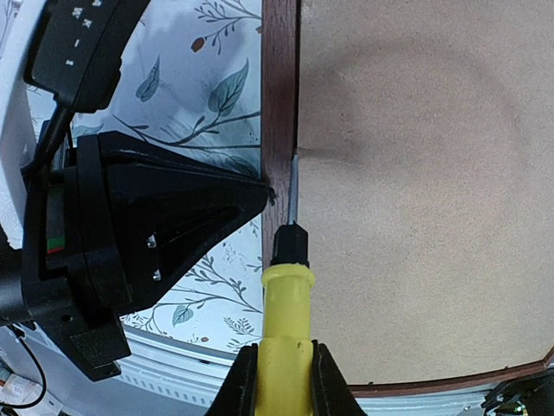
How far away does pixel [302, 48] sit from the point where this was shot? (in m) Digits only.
0.123
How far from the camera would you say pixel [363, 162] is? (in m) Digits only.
0.143
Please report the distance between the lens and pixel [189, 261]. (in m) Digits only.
0.128
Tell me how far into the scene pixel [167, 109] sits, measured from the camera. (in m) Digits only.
0.148
